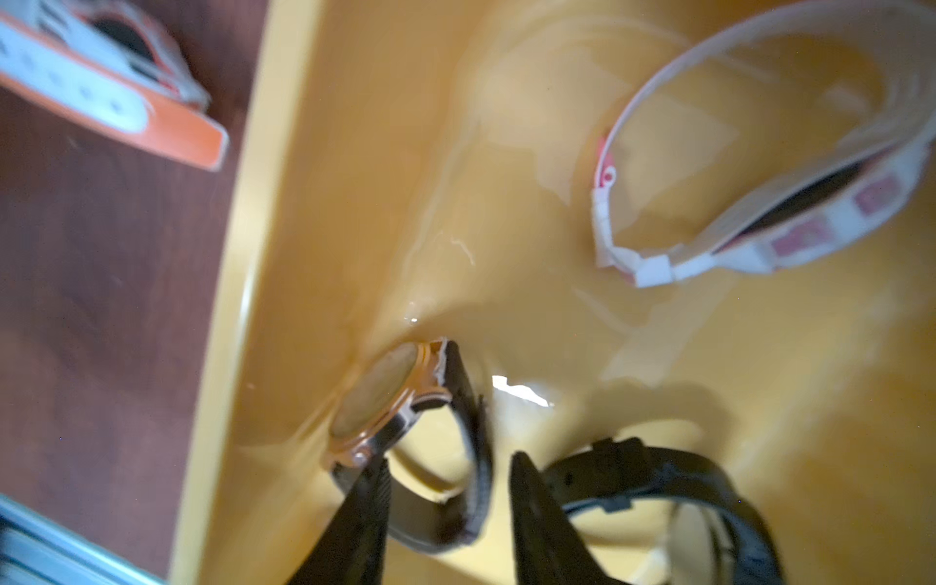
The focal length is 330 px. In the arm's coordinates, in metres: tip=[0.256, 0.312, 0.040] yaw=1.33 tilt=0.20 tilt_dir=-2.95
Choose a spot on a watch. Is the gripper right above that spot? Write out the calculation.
Watch: pixel (377, 395)
Going straight down, the gripper lands at: (458, 456)
Error right in the picture ≈ -0.024 m
Error up in the picture ≈ 0.020 m
Picture right, in the arm's axes = (cos(yaw), sin(yaw)) = (cos(1.33), sin(1.33)) = (0.238, 0.971)
Picture up, in the arm's axes = (-sin(yaw), cos(yaw)) = (-0.971, 0.238)
Move = error right * picture right + error up * picture up = -0.024 * (0.238, 0.971) + 0.020 * (-0.971, 0.238) = (-0.025, -0.019) m
New position = tip + move = (0.256, 0.312) + (-0.025, -0.019) = (0.231, 0.293) m
Distance to move = sqrt((-0.025)^2 + (-0.019)^2) = 0.031 m
Lined up (within 0.02 m)? 0.031 >= 0.02, so no
